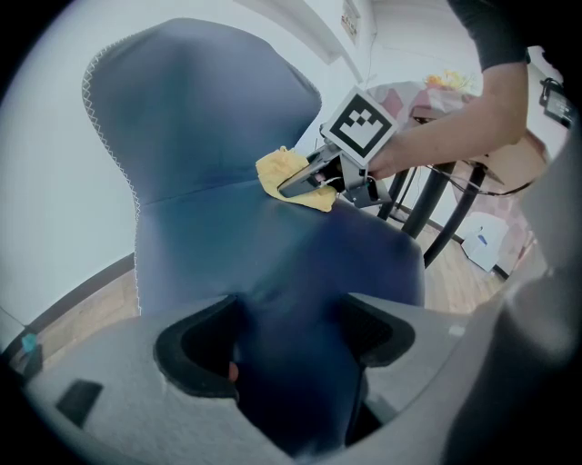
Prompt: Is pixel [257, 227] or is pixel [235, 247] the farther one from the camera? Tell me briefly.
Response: Pixel [257, 227] is further.

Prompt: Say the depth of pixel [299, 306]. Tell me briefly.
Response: 4.1 inches or so.

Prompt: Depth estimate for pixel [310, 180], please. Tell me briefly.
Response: Pixel [310, 180] sits about 7.3 inches away.

